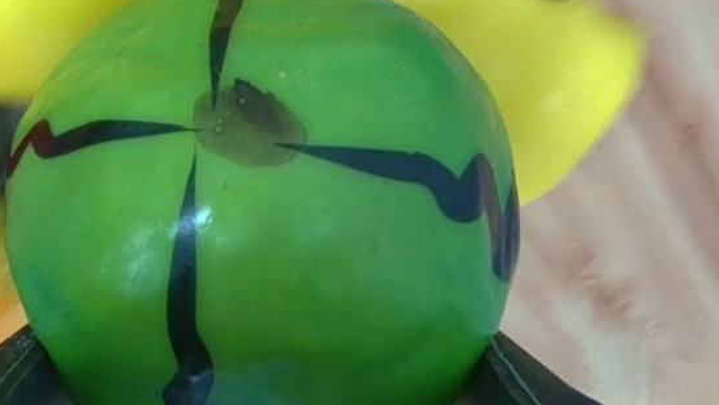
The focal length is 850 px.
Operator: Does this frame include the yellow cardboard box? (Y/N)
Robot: N
Operator: Estimate the camera's range to the spot at column 352, row 230. Report lengths in millimetres.
Robot: 101 mm
